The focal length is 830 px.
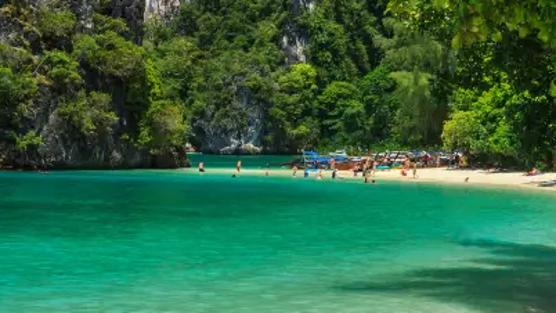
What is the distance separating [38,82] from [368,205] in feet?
140

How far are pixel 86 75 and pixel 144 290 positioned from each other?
61609 millimetres

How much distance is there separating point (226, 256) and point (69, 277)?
4331mm

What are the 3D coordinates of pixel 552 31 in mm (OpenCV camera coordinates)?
(2289, -1052, 7063)

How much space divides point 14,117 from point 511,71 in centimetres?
6242

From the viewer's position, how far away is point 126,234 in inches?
950

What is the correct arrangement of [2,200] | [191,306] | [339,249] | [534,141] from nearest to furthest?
[191,306] < [534,141] < [339,249] < [2,200]

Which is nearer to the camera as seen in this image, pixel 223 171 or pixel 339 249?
pixel 339 249

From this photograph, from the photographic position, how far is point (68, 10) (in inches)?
2942

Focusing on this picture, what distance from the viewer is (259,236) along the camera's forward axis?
23.9 meters

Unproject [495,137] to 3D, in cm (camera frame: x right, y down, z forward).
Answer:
(1521, -135, 5926)

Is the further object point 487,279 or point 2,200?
point 2,200

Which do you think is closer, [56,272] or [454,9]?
[454,9]

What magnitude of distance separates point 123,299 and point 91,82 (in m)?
63.0

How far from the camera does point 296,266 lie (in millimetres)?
17270

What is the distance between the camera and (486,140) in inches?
2469

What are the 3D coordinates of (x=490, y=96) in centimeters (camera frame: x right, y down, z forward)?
(1529, -439, 6099)

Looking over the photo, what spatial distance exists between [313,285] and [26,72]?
61273 mm

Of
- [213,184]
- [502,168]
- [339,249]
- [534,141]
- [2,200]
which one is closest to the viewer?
[534,141]

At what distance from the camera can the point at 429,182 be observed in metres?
57.4

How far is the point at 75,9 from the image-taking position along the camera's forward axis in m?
75.4

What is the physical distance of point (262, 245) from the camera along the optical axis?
21389 millimetres

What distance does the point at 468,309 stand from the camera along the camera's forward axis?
1203 centimetres
